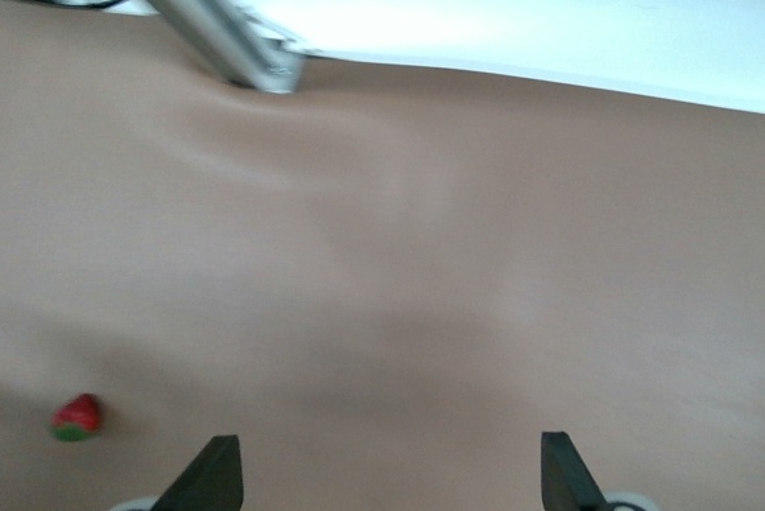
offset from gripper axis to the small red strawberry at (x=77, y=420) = 26.2 centimeters to the left and 9.8 centimeters down.
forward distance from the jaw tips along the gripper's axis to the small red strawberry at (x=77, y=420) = 22.9 centimeters.
